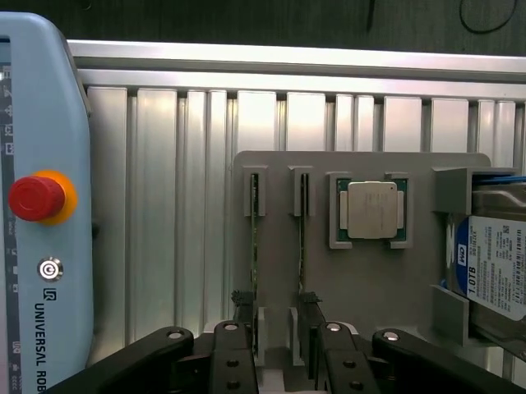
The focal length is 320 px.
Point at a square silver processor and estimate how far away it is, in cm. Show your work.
Location: (371, 200)
Endpoints: (372, 181), (372, 238)
Span in pixels = 238 - 181 = 57 px
Real span ≈ 4.3 cm
Depth = focal length × real span / span in pixels = 320 × 4.3 / 57 = 24.1 cm
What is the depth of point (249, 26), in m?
1.10
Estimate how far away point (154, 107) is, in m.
0.26
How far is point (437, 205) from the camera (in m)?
0.26
